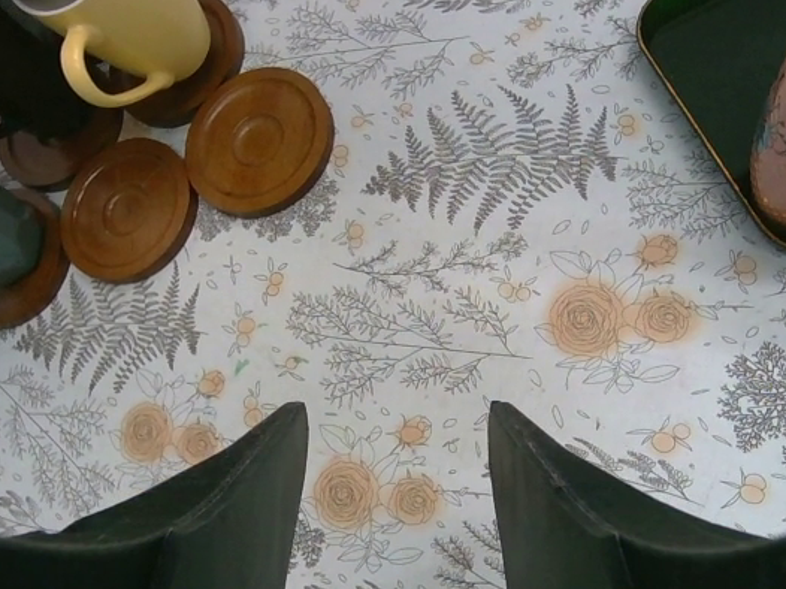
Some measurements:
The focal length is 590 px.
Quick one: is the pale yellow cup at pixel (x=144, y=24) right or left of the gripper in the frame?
left
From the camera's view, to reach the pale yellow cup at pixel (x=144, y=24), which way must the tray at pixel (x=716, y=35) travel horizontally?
left
